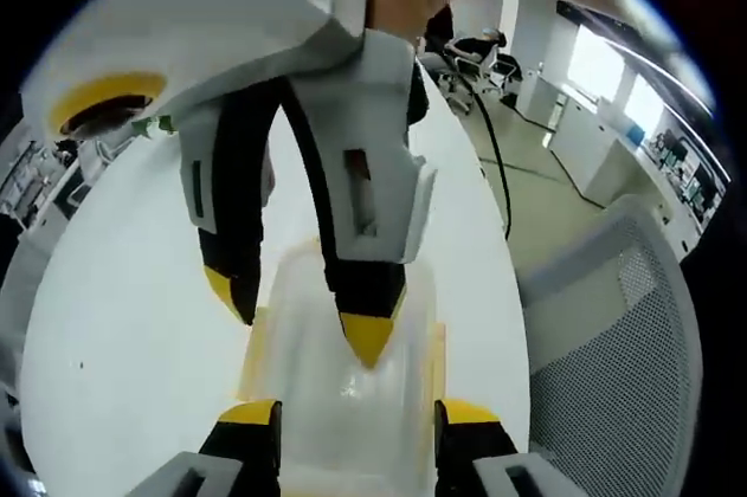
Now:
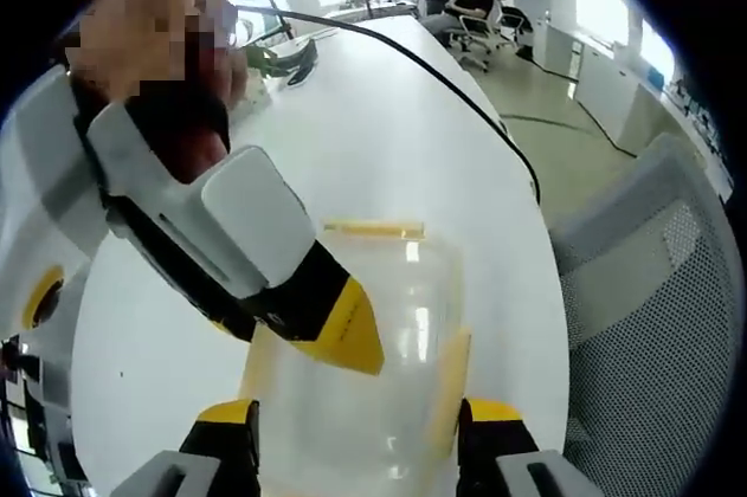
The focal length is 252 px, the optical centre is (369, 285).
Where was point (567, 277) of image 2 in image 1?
[527, 310]
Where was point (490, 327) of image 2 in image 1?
[462, 346]
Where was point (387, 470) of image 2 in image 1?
[370, 471]
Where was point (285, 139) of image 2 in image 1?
[283, 153]
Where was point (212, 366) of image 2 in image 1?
[191, 364]
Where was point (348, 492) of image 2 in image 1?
[331, 494]
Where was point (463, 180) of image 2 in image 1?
[445, 219]
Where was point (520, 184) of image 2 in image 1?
[493, 228]
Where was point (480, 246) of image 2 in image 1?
[455, 278]
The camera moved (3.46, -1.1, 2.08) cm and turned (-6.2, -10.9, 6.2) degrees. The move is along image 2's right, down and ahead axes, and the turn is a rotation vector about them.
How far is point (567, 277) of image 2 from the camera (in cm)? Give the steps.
Same point in image 1: (527, 310)
Lens distortion: too large to triangulate
Estimated depth: about 19.2 cm
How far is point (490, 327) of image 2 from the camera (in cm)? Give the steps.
Same point in image 1: (462, 346)
Lens distortion: too large to triangulate
Estimated depth: about 18.1 cm
